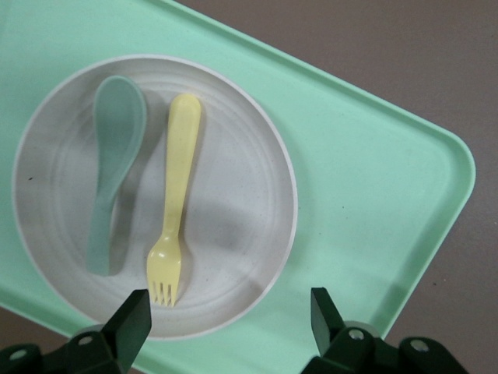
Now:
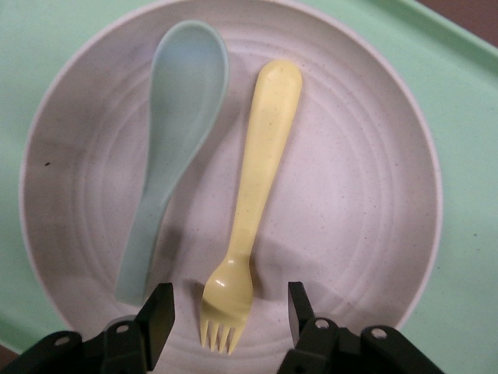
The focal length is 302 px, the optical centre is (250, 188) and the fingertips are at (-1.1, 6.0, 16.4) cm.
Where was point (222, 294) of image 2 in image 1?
[162, 262]
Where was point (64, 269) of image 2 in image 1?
[50, 252]
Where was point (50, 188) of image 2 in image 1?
[35, 195]
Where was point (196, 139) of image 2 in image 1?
[130, 154]
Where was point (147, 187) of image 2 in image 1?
[100, 189]
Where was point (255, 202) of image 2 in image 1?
[177, 195]
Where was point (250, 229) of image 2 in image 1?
[175, 214]
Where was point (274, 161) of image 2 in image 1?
[187, 165]
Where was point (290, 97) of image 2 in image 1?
[193, 120]
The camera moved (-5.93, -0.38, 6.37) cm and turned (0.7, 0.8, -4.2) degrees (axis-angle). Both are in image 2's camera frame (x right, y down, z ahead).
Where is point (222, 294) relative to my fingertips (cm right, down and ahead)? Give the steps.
In image 1: (162, 262)
Lens distortion: small
With the camera's turn undone = (162, 262) rotated by (-0.7, -0.8, 4.2) degrees = (152, 259)
Shift in x = 152 - 222 = -70 px
Pixels from centre = 152 - 250 = -98 px
Depth = (focal length × move right - pixels from centre × move ahead) / shift = (302 × (-5.93) - (-98) × 6.37) / (-70) = (-1790.86 - (-624.26)) / (-70) = -1166.6 / (-70) = 16.7 cm
Right of the camera = (x - centre x) × depth / focal length = (222 - 250) × 16.7 / 302 = -1.5 cm
Down from the camera = (y - centre y) × depth / focal length = (294 - 188) × 16.7 / 302 = 5.9 cm
From the fingertips = (right, down, depth) - fingertips = (-1.5, 5.9, 16.7) - (-1.1, 6.0, 16.4) = (-0.4, -0.1, 0.3) cm
Would the fingertips close on that exact spot? yes
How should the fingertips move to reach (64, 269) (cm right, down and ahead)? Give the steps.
In image 1: (50, 252)
Lens distortion: small
With the camera's turn undone = (50, 252) rotated by (-0.7, -0.8, 4.2) degrees = (39, 241)
Shift in y = 241 - 269 = -28 px
Pixels from centre = 241 - 188 = 53 px
Depth = (focal length × move down - pixels from centre × move ahead) / shift = (302 × (-0.38) - 53 × 6.37) / (-28) = (-114.76 - 337.61) / (-28) = -452.37 / (-28) = 16.2 cm
Right of the camera = (x - centre x) × depth / focal length = (64 - 250) × 16.2 / 302 = -10.0 cm
Down from the camera = (y - centre y) × depth / focal length = (269 - 188) × 16.2 / 302 = 4.3 cm
From the fingertips = (right, down, depth) - fingertips = (-10.0, 4.3, 16.2) - (-1.1, 6.0, 16.4) = (-8.9, -1.7, -0.2) cm
Would the fingertips close on that exact spot? no
